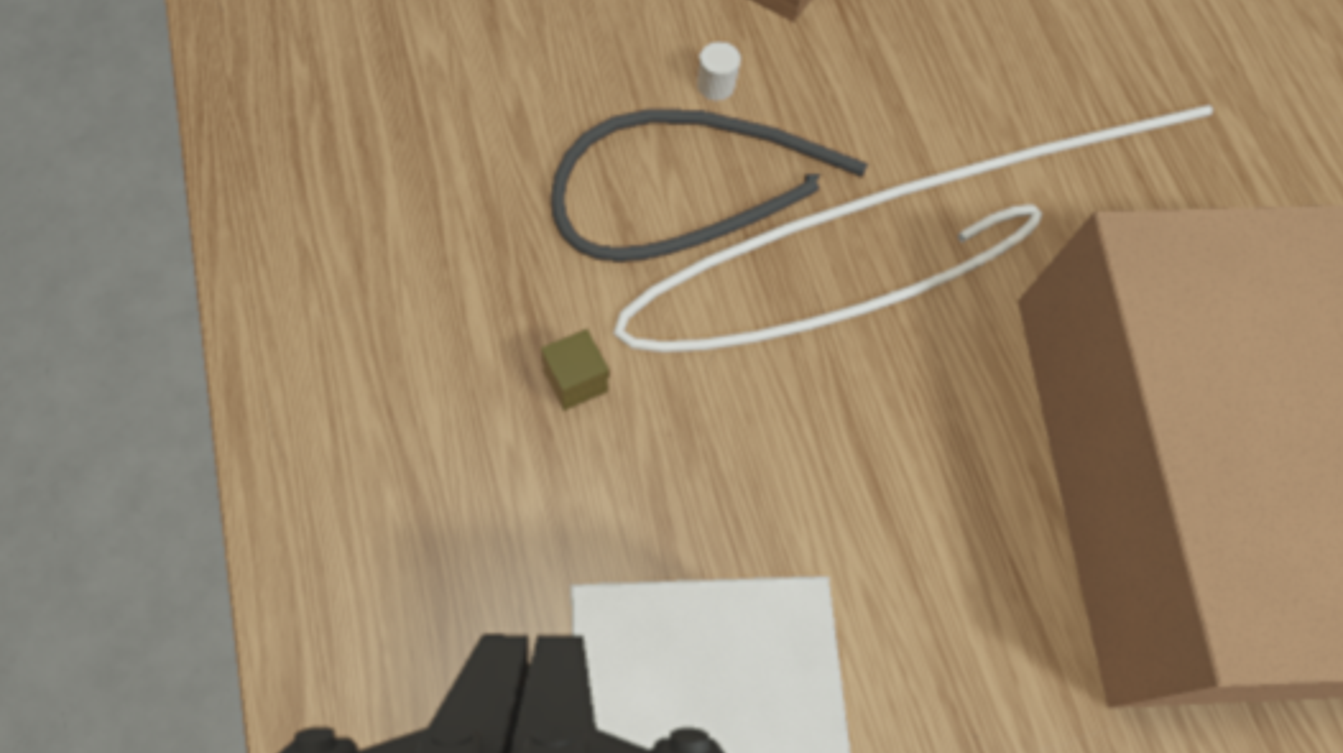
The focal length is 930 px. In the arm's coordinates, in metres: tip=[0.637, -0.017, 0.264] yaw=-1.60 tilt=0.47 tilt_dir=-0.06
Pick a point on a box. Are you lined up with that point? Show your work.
Box: at (734, 687)
Going straight down, the gripper lands at: (557, 745)
Gap right in the picture ≈ 0.051 m
Gap up in the picture ≈ 0.010 m
Picture right, in the arm's axes = (cos(yaw), sin(yaw)) = (cos(-1.60), sin(-1.60)) = (-0.029, -1.000)
Picture up, in the arm's axes = (-sin(yaw), cos(yaw)) = (1.000, -0.029)
Move = gap right · picture right + gap up · picture up = 0.051 · (-0.029, -1.000) + 0.010 · (1.000, -0.029) = (0.009, -0.051) m
Goal = tip + move = (0.637, -0.017) + (0.009, -0.051) = (0.646, -0.068) m
Distance to move = √(0.009² + (-0.051)²) = 0.052 m
Lined up (within 0.02 m)? 0.052 ≥ 0.02, so no
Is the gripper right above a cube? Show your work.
Cube: at (575, 368)
Going straight down, the gripper lands at: (557, 745)
Gap right in the picture ≈ 0.005 m
Gap up in the picture ≈ 0.138 m
Picture right, in the arm's axes = (cos(yaw), sin(yaw)) = (cos(-1.60), sin(-1.60)) = (-0.029, -1.000)
Picture up, in the arm's axes = (-sin(yaw), cos(yaw)) = (1.000, -0.029)
Move = gap right · picture right + gap up · picture up = 0.005 · (-0.029, -1.000) + 0.138 · (1.000, -0.029) = (0.138, -0.009) m
Goal = tip + move = (0.637, -0.017) + (0.138, -0.009) = (0.775, -0.026) m
Distance to move = √(0.138² + (-0.009)²) = 0.138 m
Lined up (within 0.02 m)? 0.138 ≥ 0.02, so no
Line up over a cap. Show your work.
Cap: at (718, 70)
Going straight down, the gripper lands at: (557, 745)
Gap right in the picture ≈ 0.067 m
Gap up in the picture ≈ 0.287 m
Picture right, in the arm's axes = (cos(yaw), sin(yaw)) = (cos(-1.60), sin(-1.60)) = (-0.029, -1.000)
Picture up, in the arm's axes = (-sin(yaw), cos(yaw)) = (1.000, -0.029)
Move = gap right · picture right + gap up · picture up = 0.067 · (-0.029, -1.000) + 0.287 · (1.000, -0.029) = (0.285, -0.075) m
Goal = tip + move = (0.637, -0.017) + (0.285, -0.075) = (0.922, -0.092) m
Distance to move = √(0.285² + (-0.075)²) = 0.295 m
Already lined up (within 0.02 m)? 0.295 ≥ 0.02, so no
